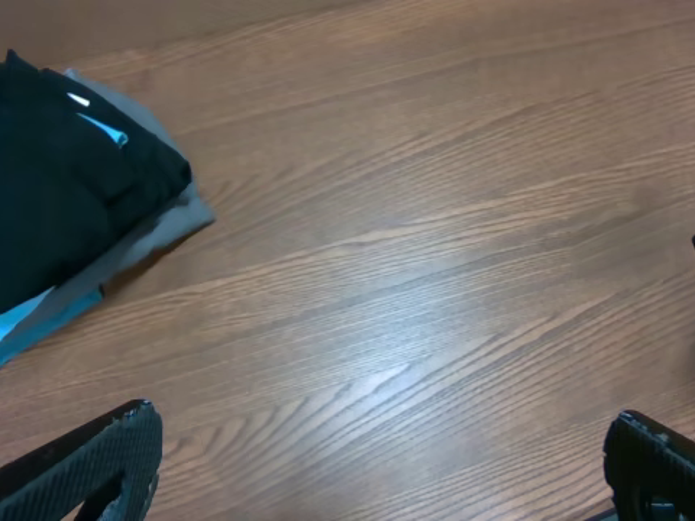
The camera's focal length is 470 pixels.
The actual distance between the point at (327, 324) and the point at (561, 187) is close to 13.7in.
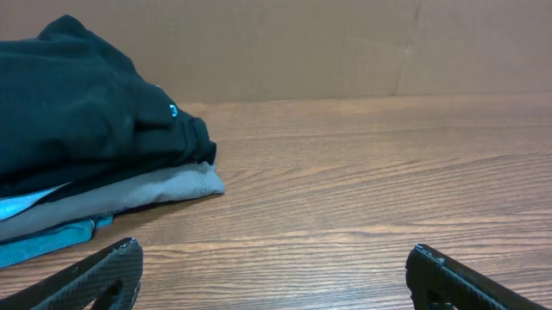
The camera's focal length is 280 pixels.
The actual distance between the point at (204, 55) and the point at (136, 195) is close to 13.5in.
